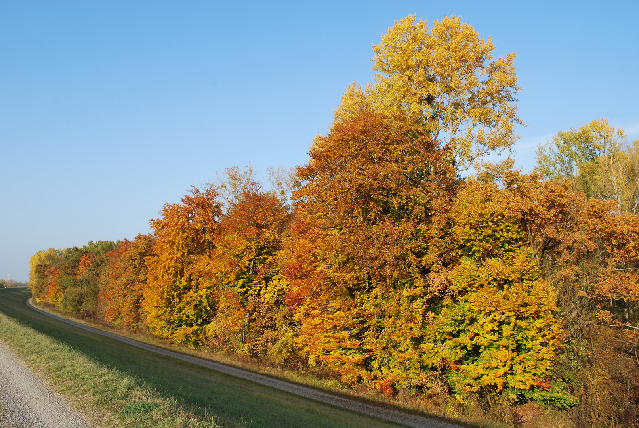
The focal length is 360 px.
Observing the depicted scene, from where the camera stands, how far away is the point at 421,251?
2119 centimetres

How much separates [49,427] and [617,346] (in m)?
20.7

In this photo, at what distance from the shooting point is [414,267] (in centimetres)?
2014

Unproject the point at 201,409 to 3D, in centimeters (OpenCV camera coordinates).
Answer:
(-308, 513, 952)

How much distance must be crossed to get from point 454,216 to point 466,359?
7.45m

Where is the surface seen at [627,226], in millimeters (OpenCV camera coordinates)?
(14114, 590, 16672)

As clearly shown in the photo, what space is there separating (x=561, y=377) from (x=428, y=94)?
17926 millimetres

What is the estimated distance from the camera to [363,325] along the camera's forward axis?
69.9 feet

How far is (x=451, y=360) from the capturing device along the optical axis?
722 inches

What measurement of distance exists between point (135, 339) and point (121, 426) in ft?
120

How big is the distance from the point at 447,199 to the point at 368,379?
11.4 m

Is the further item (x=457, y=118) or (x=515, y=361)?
(x=457, y=118)

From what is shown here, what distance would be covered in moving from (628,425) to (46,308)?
90.9 metres

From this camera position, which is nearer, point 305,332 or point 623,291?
point 623,291

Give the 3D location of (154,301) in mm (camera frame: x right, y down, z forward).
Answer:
(-15623, 8281, 34469)

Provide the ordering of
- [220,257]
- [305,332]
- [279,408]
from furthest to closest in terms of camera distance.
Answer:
[220,257], [305,332], [279,408]

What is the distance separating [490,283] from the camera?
17.8m

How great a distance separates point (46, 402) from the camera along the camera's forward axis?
895 cm

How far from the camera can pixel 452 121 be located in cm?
2447

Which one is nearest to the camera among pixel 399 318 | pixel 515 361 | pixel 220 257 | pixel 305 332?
pixel 515 361

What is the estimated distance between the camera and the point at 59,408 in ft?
27.9

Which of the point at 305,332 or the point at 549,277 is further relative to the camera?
the point at 305,332

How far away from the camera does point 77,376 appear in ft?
34.7
